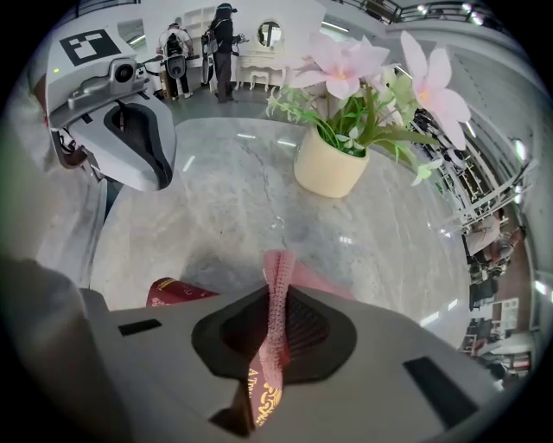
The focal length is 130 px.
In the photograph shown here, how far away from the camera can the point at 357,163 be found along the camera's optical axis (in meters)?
0.14

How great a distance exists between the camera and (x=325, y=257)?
0.16 metres

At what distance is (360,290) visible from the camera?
15.0cm

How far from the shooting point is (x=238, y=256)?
0.15m

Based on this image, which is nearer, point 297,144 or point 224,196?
point 224,196

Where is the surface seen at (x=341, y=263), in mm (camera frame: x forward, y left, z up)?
(162, -85, -58)

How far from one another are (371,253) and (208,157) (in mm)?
312

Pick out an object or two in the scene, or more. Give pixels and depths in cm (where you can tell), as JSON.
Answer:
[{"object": "book", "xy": [177, 292], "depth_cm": 8.8}, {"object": "distance", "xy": [200, 43]}, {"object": "cloth", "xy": [277, 291], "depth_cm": 9.0}]

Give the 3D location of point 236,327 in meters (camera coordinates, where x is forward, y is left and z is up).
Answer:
(0.053, 0.021, -0.054)

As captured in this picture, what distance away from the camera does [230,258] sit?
14.5 centimetres

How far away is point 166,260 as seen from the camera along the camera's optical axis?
0.13 metres

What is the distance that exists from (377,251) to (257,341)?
206 mm

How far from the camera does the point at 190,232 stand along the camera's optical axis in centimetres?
14.8

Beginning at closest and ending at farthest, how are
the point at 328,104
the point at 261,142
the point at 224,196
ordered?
the point at 328,104
the point at 224,196
the point at 261,142

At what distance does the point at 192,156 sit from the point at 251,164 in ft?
0.37

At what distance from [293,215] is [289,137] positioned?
18.6cm

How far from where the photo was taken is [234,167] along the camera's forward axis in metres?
0.20

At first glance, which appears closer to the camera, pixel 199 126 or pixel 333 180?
pixel 333 180
